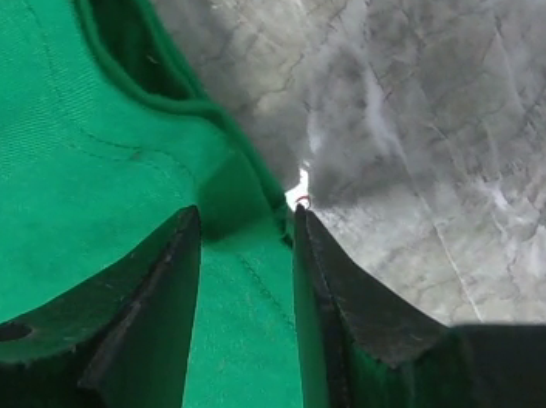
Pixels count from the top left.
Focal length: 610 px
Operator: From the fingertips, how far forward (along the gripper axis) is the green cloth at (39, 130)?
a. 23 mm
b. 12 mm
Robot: a
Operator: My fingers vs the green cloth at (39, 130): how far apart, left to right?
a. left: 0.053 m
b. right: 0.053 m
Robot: a
